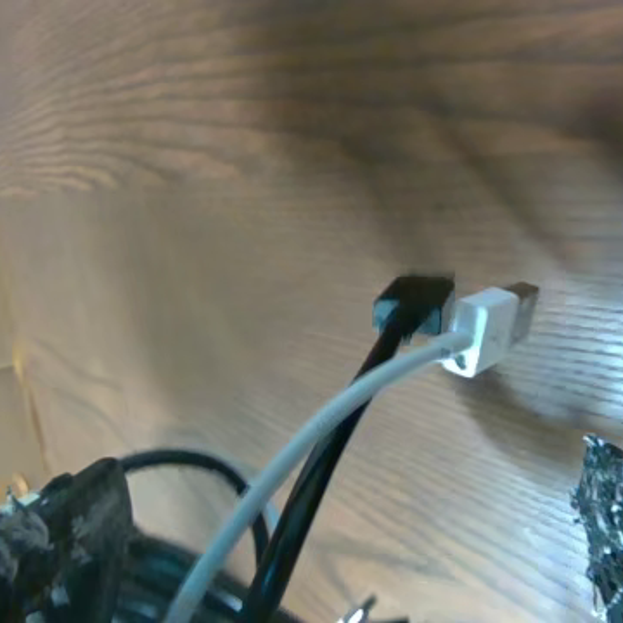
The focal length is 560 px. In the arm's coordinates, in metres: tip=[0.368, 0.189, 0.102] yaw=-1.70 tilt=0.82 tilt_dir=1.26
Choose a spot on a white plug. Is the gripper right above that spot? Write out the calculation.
White plug: at (492, 314)
Going straight down, the gripper lands at: (613, 351)
Offset right in the picture ≈ -0.022 m
Offset up in the picture ≈ 0.013 m
Picture right, in the arm's axes = (cos(yaw), sin(yaw)) = (cos(-1.70), sin(-1.70)) = (-0.129, -0.992)
Picture up, in the arm's axes = (-sin(yaw), cos(yaw)) = (0.992, -0.129)
Move = offset right × picture right + offset up × picture up = -0.022 × (-0.129, -0.992) + 0.013 × (0.992, -0.129) = (0.016, 0.020) m
Target = tip + move = (0.368, 0.189) + (0.016, 0.020) = (0.384, 0.209) m
Distance to move = √(0.016² + 0.020²) = 0.026 m
Lined up (within 0.02 m)? 0.026 ≥ 0.02, so no
